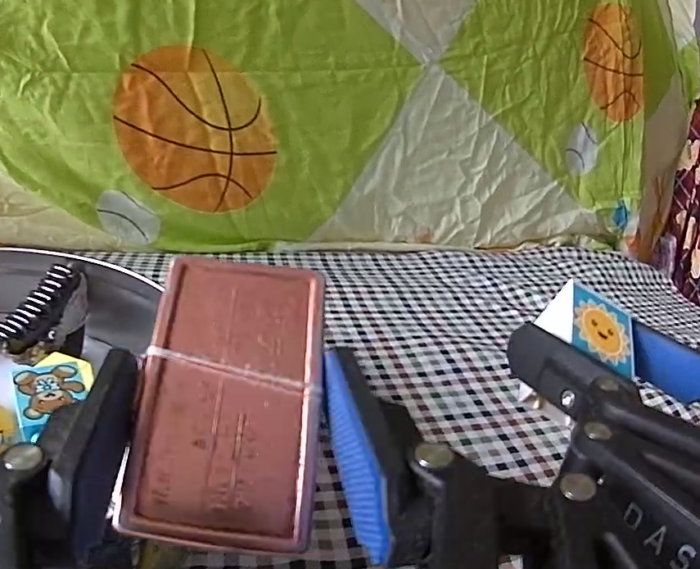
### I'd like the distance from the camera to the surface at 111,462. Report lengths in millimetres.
87 mm

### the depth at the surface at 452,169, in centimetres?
54.9 cm

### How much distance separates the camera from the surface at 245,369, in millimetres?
117 mm

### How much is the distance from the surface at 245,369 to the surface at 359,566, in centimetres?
13.5 cm

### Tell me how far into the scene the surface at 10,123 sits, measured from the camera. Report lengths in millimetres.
365 mm

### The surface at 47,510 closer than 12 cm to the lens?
yes

